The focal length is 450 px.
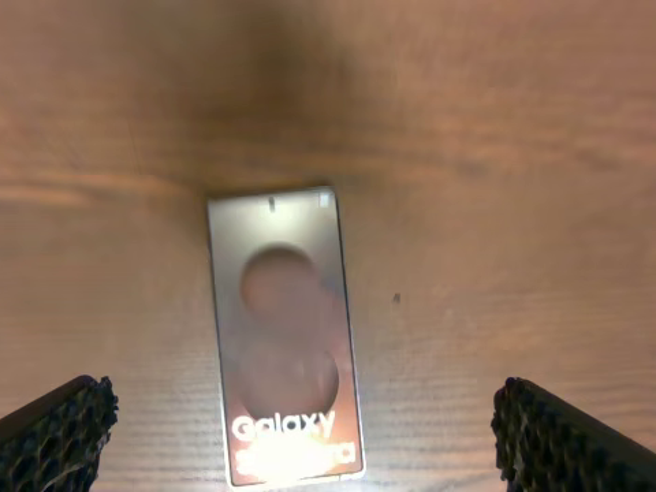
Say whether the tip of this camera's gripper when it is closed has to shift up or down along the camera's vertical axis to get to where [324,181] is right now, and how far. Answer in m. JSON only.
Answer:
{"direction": "up", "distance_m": 0.073}

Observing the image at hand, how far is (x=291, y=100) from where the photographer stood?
0.270 m

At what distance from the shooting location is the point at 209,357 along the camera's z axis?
10.02 inches

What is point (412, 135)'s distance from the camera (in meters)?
0.278

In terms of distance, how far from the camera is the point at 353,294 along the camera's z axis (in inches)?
10.53

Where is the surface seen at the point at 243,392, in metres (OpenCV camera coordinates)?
(-0.048, 0.083, 0.249)

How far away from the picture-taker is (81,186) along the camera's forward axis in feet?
0.823

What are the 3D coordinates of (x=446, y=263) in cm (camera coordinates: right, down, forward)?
(7.2, 1.0, 27.6)

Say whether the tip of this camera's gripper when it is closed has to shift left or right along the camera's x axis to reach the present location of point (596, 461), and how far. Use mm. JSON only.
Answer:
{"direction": "right", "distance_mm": 47}

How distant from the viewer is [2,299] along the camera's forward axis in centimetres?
24.2

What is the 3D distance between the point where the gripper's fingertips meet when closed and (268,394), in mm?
166

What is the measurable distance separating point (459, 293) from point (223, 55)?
20.4 centimetres

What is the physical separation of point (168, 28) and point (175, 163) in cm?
8.4

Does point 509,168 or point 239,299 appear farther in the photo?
point 509,168

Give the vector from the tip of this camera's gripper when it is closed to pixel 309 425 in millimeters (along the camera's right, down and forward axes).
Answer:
(-5, 67, 154)

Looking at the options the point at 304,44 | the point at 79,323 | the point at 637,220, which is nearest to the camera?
the point at 79,323

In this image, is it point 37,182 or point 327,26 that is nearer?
point 37,182

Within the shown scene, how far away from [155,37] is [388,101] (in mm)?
147

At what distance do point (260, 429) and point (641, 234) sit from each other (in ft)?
0.877

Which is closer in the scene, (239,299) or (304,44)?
(239,299)

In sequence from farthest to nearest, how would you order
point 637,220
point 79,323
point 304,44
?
1. point 637,220
2. point 304,44
3. point 79,323

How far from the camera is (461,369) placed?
10.71 inches

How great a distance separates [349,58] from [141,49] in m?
0.126

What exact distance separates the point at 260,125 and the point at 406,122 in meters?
0.090

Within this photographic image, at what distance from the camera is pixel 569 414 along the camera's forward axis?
0.257 ft

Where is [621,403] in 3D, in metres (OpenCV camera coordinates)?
(0.182, 0.098, 0.283)

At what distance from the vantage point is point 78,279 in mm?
248
